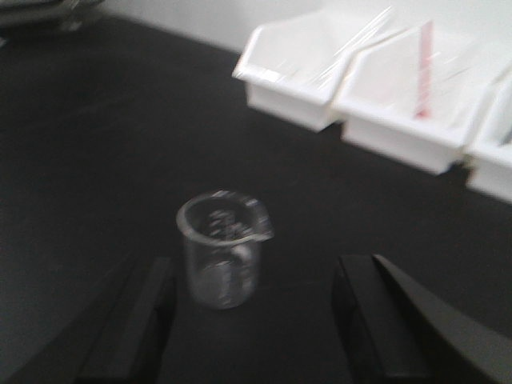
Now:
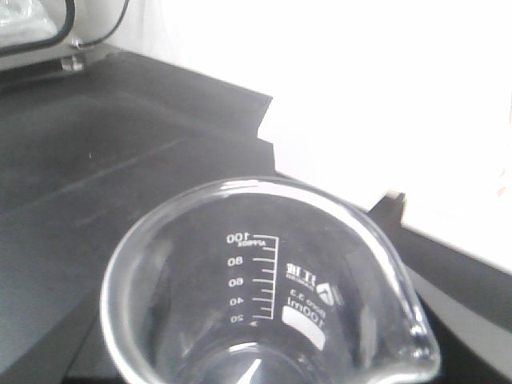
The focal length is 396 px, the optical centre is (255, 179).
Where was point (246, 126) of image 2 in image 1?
[225, 71]
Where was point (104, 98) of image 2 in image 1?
[101, 49]
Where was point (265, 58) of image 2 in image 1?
[241, 16]
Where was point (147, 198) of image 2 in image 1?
[148, 116]
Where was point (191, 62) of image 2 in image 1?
[176, 22]
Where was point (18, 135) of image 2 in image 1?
[32, 75]
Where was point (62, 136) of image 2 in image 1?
[70, 76]
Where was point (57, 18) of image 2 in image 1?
out of view
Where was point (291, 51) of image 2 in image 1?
[263, 9]
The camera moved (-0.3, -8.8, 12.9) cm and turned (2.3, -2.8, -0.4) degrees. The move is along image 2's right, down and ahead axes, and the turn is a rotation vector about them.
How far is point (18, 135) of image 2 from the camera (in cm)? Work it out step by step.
Same point in image 1: (32, 75)
Lens distortion: small
Without the rotation = (32, 75) rotated by (-2.3, 2.8, 0.4) degrees = (59, 93)
Parallax in y = 93 - 135 = -42 px
Pixels from centre = 93 - 179 = -86 px
Depth = (focal length * move down - pixels from centre * move ahead) / parallax = (396 * (-8.8) - (-86) * 12.9) / (-42) = (-3484.8 - (-1109.4)) / (-42) = -2375.4 / (-42) = 56.6 cm
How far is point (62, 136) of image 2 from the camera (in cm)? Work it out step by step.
Same point in image 1: (70, 76)
Lens distortion: small
Without the rotation = (70, 76) rotated by (-2.3, 2.8, 0.4) degrees = (95, 94)
Parallax in y = 94 - 136 = -42 px
Pixels from centre = 94 - 179 = -85 px
Depth = (focal length * move down - pixels from centre * move ahead) / parallax = (396 * (-8.8) - (-85) * 12.9) / (-42) = (-3484.8 - (-1096.5)) / (-42) = -2388.3 / (-42) = 56.9 cm
